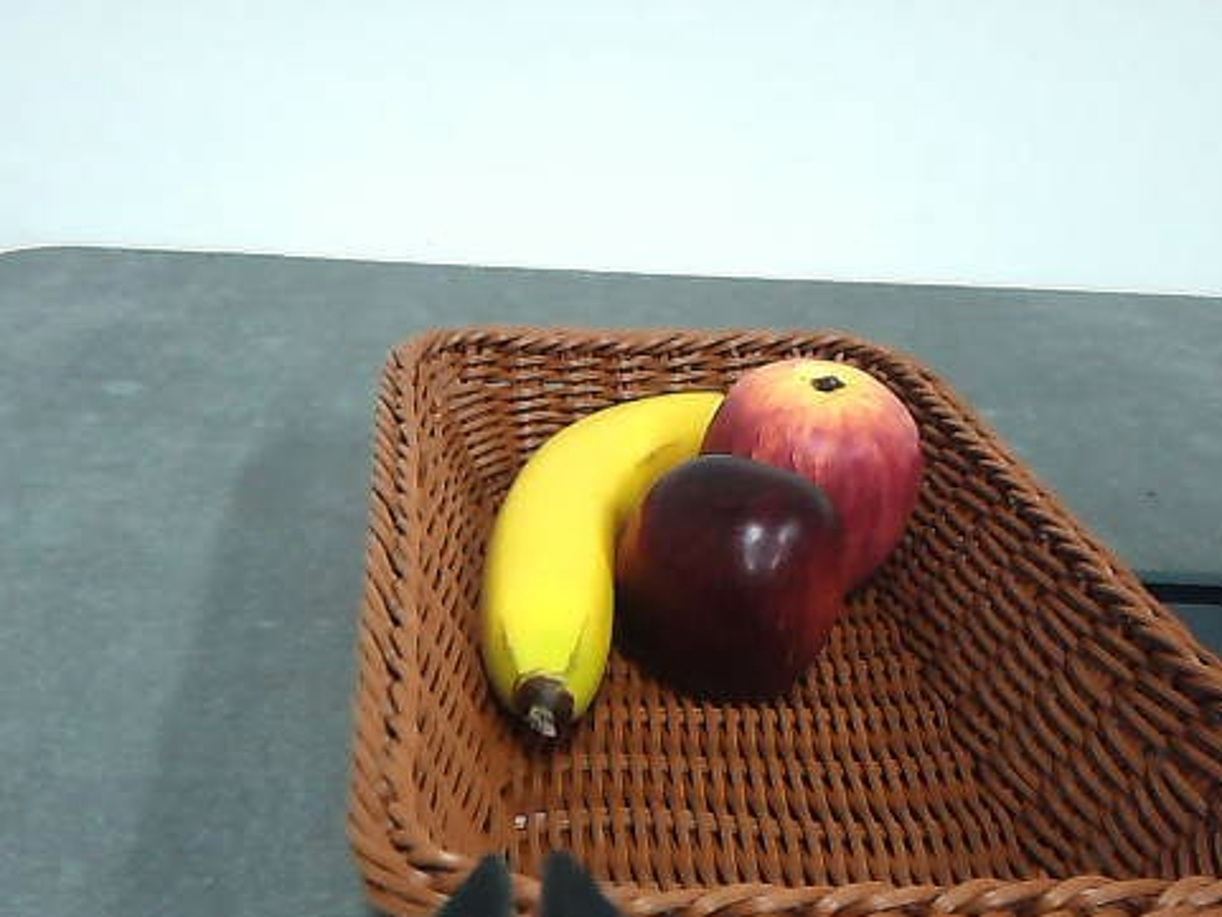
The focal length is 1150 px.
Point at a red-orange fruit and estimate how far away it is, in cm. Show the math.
Pixel: (826, 445)
Edges: (749, 372), (903, 526)
Size in pixels = sqrt((903 - 749)^2 + (526 - 372)^2) = 218 px
Actual size: about 6.8 cm
Depth = focal length * actual size / size in pixels = 1150 * 6.8 / 218 = 35.9 cm
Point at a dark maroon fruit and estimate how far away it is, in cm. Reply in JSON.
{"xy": [730, 575], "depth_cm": 30.0}
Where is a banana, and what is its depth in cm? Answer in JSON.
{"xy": [565, 544], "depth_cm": 32.1}
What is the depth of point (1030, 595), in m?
0.31
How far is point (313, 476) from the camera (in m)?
0.46
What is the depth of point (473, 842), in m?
0.25
